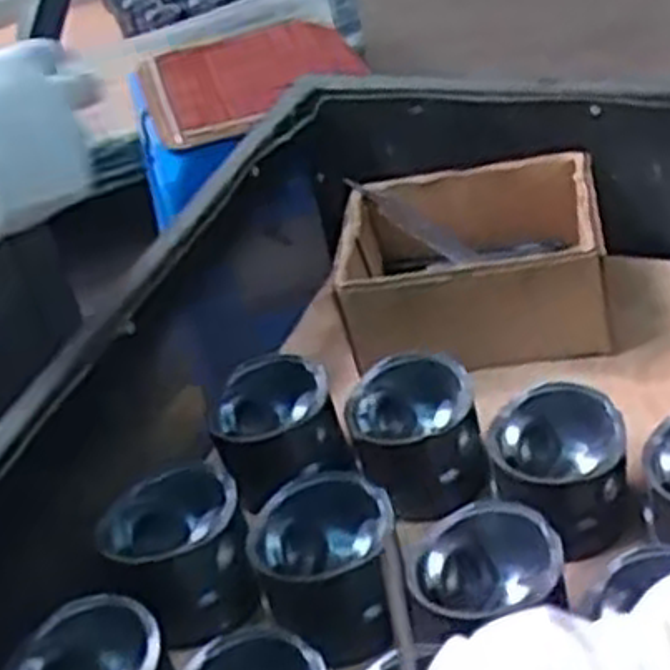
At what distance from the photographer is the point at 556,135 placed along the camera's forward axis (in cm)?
86.5

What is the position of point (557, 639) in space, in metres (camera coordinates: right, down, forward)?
(0.072, 0.098, 0.361)

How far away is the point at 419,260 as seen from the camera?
0.932 metres

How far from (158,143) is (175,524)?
752 mm

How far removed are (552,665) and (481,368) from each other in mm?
493

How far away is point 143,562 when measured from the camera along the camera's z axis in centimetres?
65.9

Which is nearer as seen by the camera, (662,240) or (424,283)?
(424,283)

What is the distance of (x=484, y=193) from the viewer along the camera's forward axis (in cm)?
89.4

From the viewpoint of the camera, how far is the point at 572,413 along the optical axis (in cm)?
71.4

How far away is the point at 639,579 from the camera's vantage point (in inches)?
22.89

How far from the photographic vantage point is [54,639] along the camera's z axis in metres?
0.636

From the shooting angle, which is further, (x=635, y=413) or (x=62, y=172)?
(x=635, y=413)

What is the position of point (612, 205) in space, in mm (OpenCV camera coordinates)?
(229, -107, 896)

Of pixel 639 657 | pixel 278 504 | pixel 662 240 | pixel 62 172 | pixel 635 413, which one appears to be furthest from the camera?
pixel 662 240

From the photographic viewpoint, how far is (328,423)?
760 mm

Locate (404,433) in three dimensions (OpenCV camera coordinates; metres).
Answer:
(0.048, 0.066, 0.752)

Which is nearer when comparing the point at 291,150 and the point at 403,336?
the point at 403,336

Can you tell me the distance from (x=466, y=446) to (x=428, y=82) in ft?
1.062

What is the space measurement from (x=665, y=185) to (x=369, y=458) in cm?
32.3

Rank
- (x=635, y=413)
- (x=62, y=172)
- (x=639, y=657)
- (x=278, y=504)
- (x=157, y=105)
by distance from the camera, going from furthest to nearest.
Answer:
(x=157, y=105), (x=635, y=413), (x=278, y=504), (x=62, y=172), (x=639, y=657)

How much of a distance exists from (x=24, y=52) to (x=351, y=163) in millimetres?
382

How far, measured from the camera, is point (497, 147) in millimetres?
877

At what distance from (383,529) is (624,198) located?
0.385 meters
